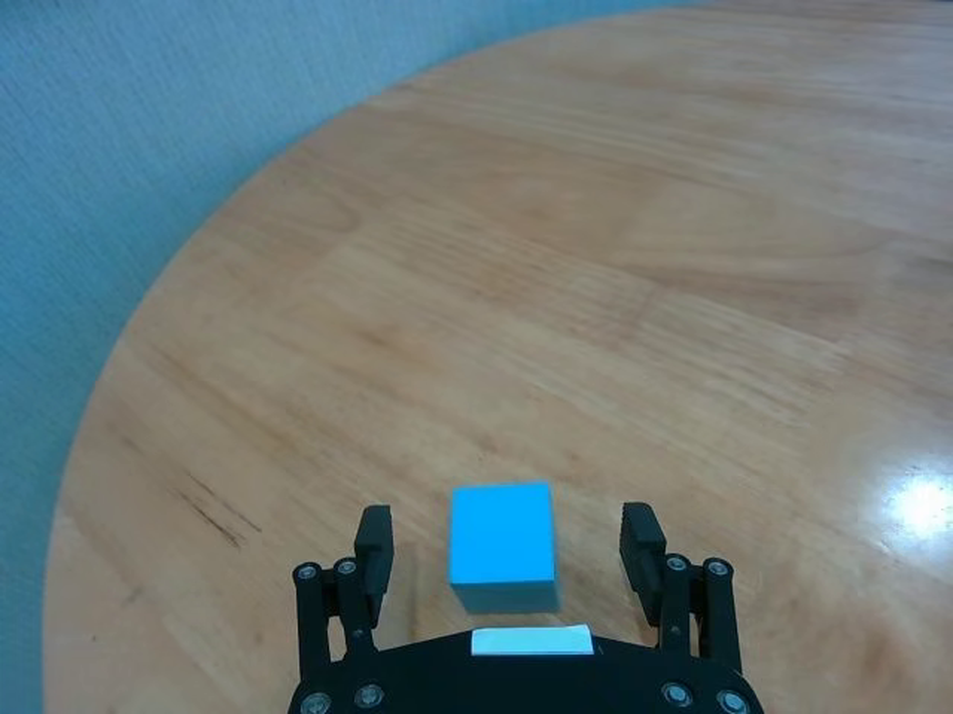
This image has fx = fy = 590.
In reality, the blue block is 1.2 inches wide.
The image puts the blue block at a depth of 6.8 inches.
